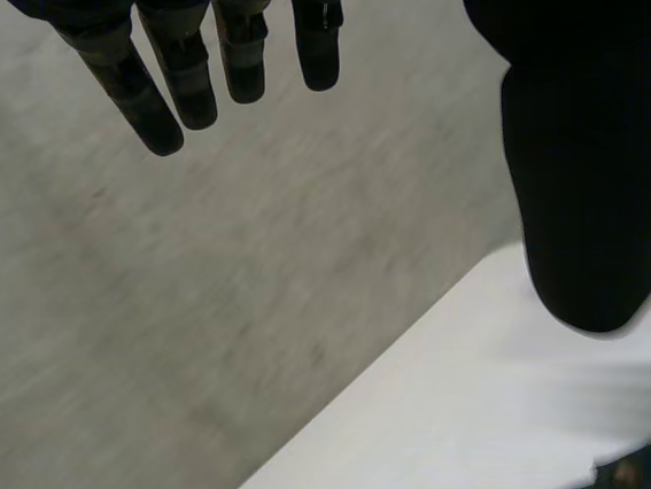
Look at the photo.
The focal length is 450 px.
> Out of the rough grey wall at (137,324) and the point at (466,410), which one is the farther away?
rough grey wall at (137,324)
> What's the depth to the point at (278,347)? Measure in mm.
670
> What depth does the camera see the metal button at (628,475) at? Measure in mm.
267
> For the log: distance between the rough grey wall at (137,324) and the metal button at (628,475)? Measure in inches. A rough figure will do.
21
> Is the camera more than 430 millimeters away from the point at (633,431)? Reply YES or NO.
NO
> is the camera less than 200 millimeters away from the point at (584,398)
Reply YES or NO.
NO
